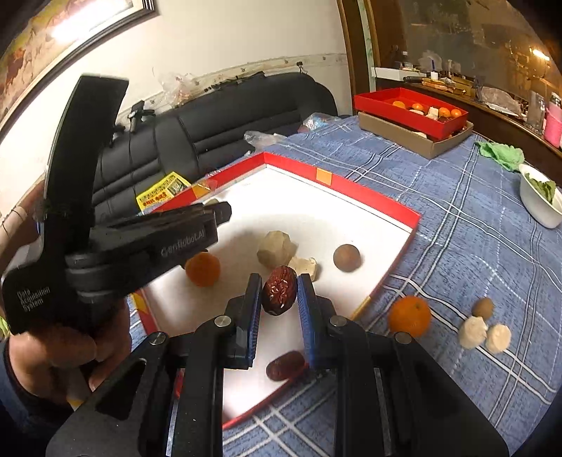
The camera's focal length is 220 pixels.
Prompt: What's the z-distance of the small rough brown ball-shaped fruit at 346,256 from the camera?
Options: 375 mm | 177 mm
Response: 177 mm

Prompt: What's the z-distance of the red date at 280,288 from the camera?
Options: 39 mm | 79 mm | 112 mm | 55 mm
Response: 112 mm

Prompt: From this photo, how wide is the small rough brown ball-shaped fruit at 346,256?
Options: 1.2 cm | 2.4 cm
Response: 2.4 cm

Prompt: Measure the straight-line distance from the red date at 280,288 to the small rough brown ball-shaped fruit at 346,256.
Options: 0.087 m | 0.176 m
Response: 0.087 m

